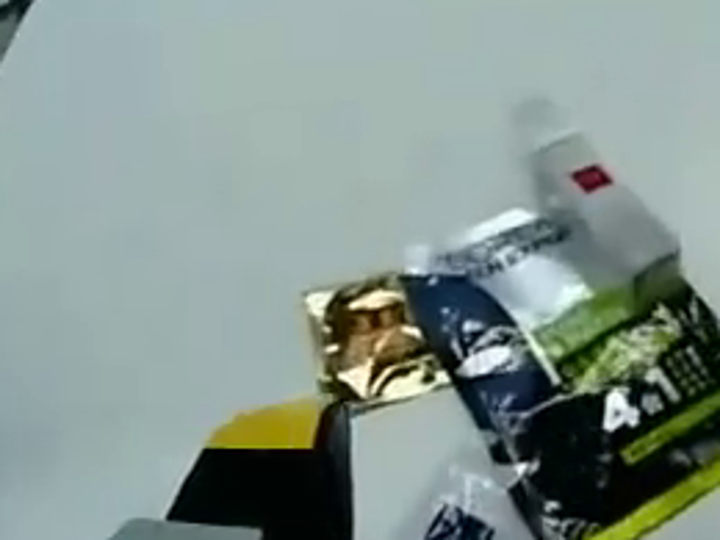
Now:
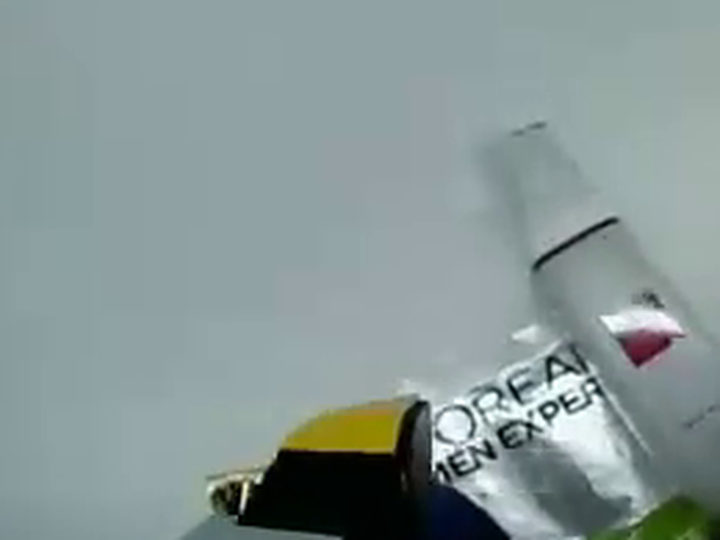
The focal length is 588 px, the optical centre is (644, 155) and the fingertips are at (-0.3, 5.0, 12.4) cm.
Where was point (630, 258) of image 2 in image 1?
[586, 152]
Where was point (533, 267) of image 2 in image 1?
[532, 160]
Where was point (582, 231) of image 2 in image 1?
[560, 139]
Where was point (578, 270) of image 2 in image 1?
[557, 157]
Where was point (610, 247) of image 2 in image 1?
[575, 147]
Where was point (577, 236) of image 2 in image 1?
[556, 142]
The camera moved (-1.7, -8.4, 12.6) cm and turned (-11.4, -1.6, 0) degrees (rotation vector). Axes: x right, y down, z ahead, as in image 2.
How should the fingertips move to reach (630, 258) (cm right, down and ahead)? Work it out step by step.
In image 1: (586, 152)
Lens distortion: small
Without the rotation = (586, 152) rotated by (11.4, 1.6, 0) degrees = (602, 33)
Parallax in y = 33 - 258 = -225 px
Pixels from centre = 33 - 155 = -122 px
Depth = (focal length · move down - pixels from centre · move ahead) / parallax = (588 · (-8.4) - (-122) · 12.6) / (-225) = (-4939.2 - (-1537.2)) / (-225) = -3402 / (-225) = 15.1 cm
Right of the camera = (x - centre x) · depth / focal length = (630 - 644) · 15.1 / 588 = -0.4 cm
Down from the camera = (y - centre y) · depth / focal length = (258 - 155) · 15.1 / 588 = 2.6 cm
From the fingertips = (right, down, depth) - fingertips = (-0.4, 2.6, 15.1) - (-0.3, 5.0, 12.4) = (-0.1, -2.4, 2.7) cm
Would closing now pinch that exact spot? no
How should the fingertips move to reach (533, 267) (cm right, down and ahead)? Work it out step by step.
In image 1: (532, 160)
Lens distortion: small
Without the rotation = (532, 160) rotated by (11.4, 1.6, 0) degrees = (547, 42)
Parallax in y = 42 - 267 = -225 px
Pixels from centre = 42 - 155 = -113 px
Depth = (focal length · move down - pixels from centre · move ahead) / parallax = (588 · (-8.4) - (-113) · 12.6) / (-225) = (-4939.2 - (-1423.8)) / (-225) = -3515.4 / (-225) = 15.6 cm
Right of the camera = (x - centre x) · depth / focal length = (533 - 644) · 15.6 / 588 = -2.9 cm
Down from the camera = (y - centre y) · depth / focal length = (267 - 155) · 15.6 / 588 = 3.0 cm
From the fingertips = (right, down, depth) - fingertips = (-2.9, 3.0, 15.6) - (-0.3, 5.0, 12.4) = (-2.6, -2.0, 3.2) cm
Would closing now pinch that exact spot? no
